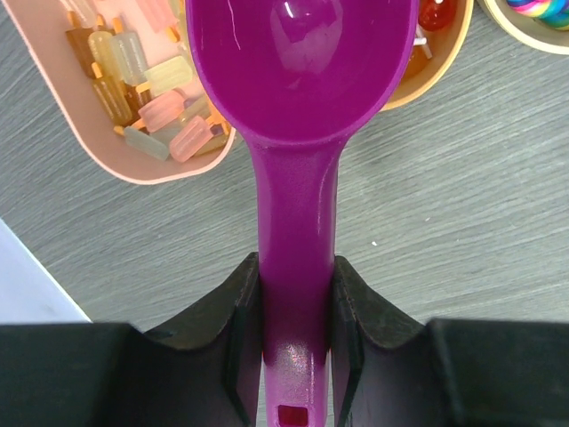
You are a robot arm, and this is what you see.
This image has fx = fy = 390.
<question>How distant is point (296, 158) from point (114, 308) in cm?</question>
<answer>Roughly 31.7 cm.</answer>
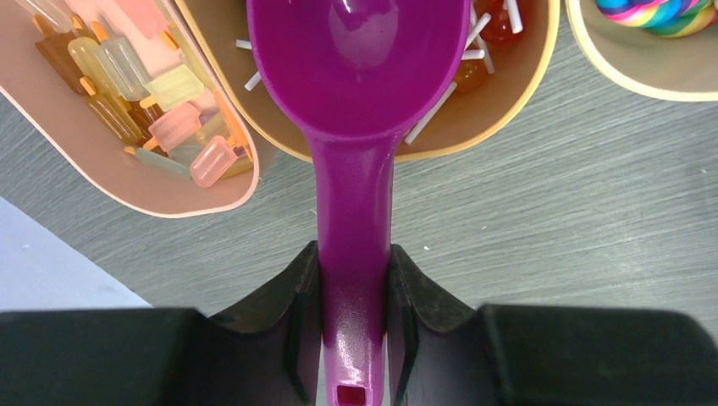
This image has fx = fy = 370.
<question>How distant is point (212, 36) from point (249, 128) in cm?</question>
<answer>Roughly 3.2 cm.</answer>
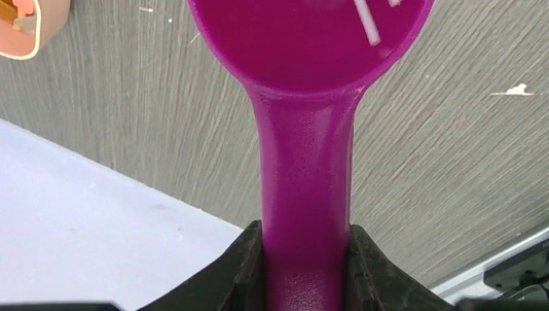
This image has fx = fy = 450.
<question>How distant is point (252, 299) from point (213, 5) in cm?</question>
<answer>Roughly 6.6 cm.</answer>
